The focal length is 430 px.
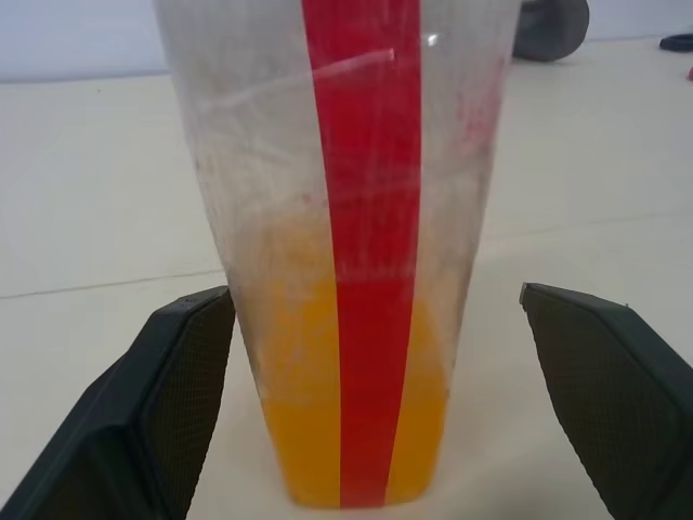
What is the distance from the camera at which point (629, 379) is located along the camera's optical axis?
0.217 ft

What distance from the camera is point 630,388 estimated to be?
6.6 cm

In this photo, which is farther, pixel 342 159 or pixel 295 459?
pixel 295 459

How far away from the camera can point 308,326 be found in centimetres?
7.6

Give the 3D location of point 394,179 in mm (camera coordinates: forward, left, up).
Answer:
(62, -7, 11)

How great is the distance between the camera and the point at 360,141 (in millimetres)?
62

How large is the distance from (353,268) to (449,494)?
7.7 cm

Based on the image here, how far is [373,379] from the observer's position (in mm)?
77

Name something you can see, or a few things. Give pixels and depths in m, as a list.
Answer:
- drink [347, 412]: 0.082 m

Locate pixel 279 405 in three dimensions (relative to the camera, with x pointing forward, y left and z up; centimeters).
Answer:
(8.8, 1.4, -3.0)

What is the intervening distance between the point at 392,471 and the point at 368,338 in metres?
0.045

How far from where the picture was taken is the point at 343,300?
71 mm

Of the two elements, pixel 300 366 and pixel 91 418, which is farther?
pixel 300 366

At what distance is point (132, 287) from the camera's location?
19.7cm

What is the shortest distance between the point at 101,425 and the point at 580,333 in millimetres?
79

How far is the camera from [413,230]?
66mm
